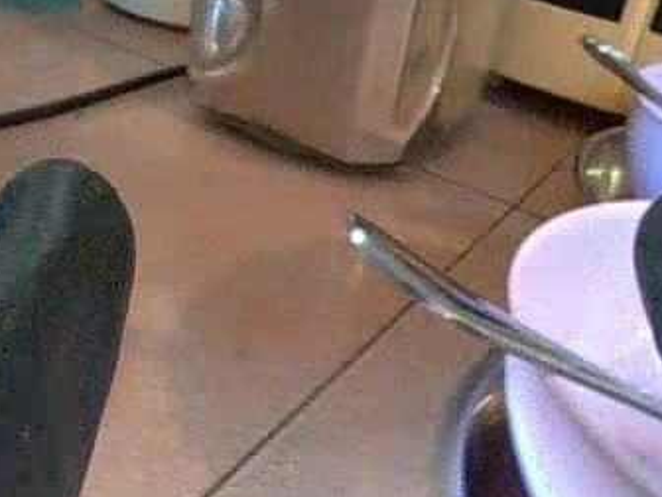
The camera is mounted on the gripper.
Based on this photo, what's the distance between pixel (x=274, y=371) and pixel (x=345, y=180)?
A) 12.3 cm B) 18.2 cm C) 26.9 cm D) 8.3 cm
A) 12.3 cm

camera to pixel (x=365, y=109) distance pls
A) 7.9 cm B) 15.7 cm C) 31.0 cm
C) 31.0 cm

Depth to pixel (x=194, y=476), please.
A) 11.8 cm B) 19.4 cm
B) 19.4 cm

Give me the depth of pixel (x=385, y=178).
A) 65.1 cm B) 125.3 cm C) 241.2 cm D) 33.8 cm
D) 33.8 cm

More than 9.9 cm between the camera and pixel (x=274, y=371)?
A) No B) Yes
B) Yes

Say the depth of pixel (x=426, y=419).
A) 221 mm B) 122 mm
A) 221 mm

